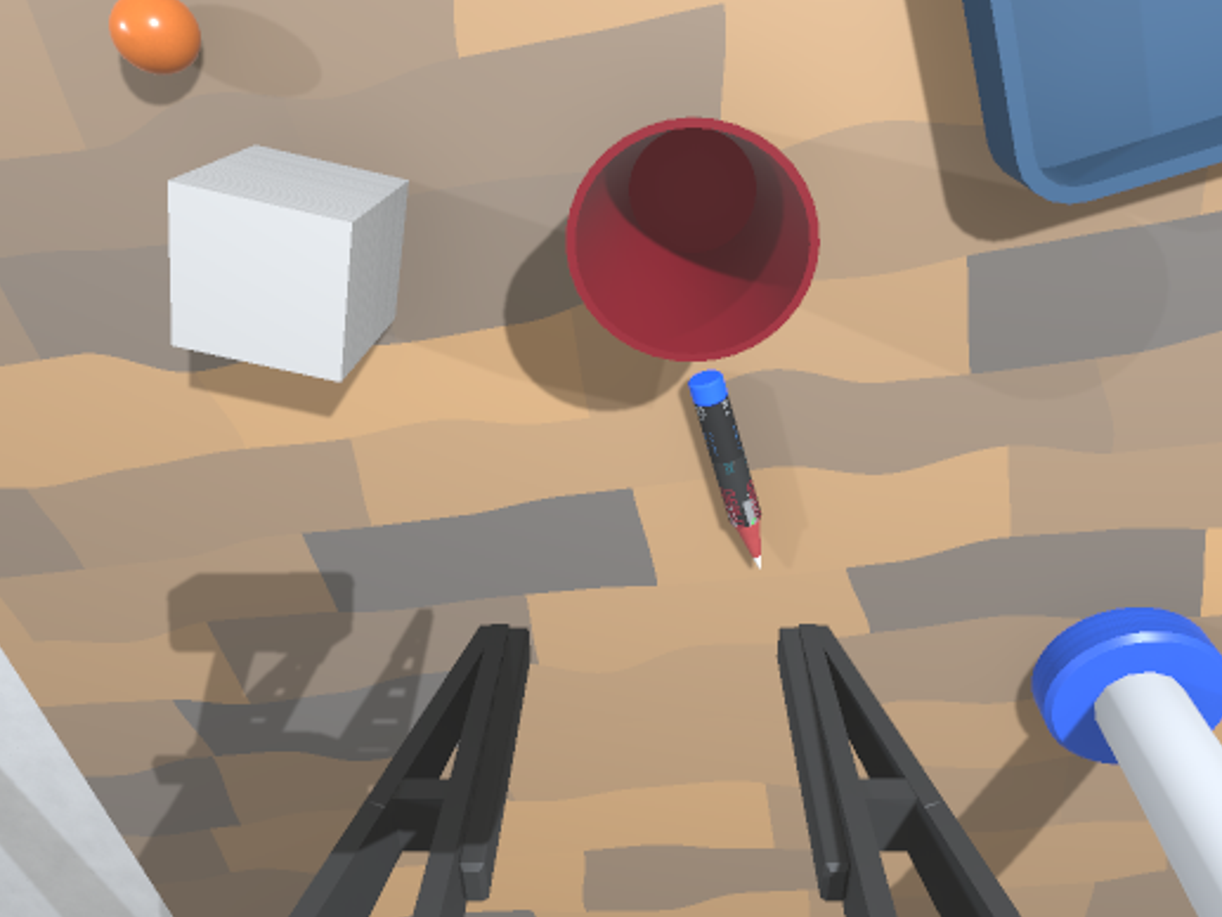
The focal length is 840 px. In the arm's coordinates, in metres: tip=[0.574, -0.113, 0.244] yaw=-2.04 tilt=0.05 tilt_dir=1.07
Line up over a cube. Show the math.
Cube: at (284, 261)
Spot straight below the gripper: (682, 166)
Offset right in the picture: about -0.138 m
Offset up in the picture: about -0.022 m
Picture right, in the arm's axes = (cos(yaw), sin(yaw)) = (cos(-2.04), sin(-2.04)) = (-0.452, -0.892)
Picture up, in the arm's axes = (-sin(yaw), cos(yaw)) = (0.892, -0.452)
Move = offset right * picture right + offset up * picture up = -0.138 * (-0.452, -0.892) + (-0.022) * (0.892, -0.452) = (0.043, 0.133) m
Target = tip + move = (0.574, -0.113) + (0.043, 0.133) = (0.617, 0.020) m
Length of the move = sqrt(0.043^2 + 0.133^2) = 0.140 m
Lined up before moving (within 0.02 m)? 0.140 >= 0.02, so no
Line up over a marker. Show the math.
Marker: at (729, 457)
Spot straight below the gripper: (682, 166)
Offset right in the picture: about 0.022 m
Offset up in the picture: about -0.126 m
Picture right, in the arm's axes = (cos(yaw), sin(yaw)) = (cos(-2.04), sin(-2.04)) = (-0.452, -0.892)
Picture up, in the arm's axes = (-sin(yaw), cos(yaw)) = (0.892, -0.452)
Move = offset right * picture right + offset up * picture up = 0.022 * (-0.452, -0.892) + (-0.126) * (0.892, -0.452) = (-0.122, 0.037) m
Target = tip + move = (0.574, -0.113) + (-0.122, 0.037) = (0.452, -0.076) m
Length of the move = sqrt((-0.122)^2 + 0.037^2) = 0.127 m
Lined up before moving (within 0.02 m)? 0.127 >= 0.02, so no
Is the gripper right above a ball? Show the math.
Ball: at (154, 31)
Spot straight below the gripper: (682, 166)
Offset right in the picture: about -0.187 m
Offset up in the picture: about 0.050 m
Picture right, in the arm's axes = (cos(yaw), sin(yaw)) = (cos(-2.04), sin(-2.04)) = (-0.452, -0.892)
Picture up, in the arm's axes = (-sin(yaw), cos(yaw)) = (0.892, -0.452)
Move = offset right * picture right + offset up * picture up = -0.187 * (-0.452, -0.892) + 0.050 * (0.892, -0.452) = (0.129, 0.144) m
Target = tip + move = (0.574, -0.113) + (0.129, 0.144) = (0.703, 0.031) m
Length of the move = sqrt(0.129^2 + 0.144^2) = 0.193 m
Lined up (within 0.02 m)? 0.193 >= 0.02, so no
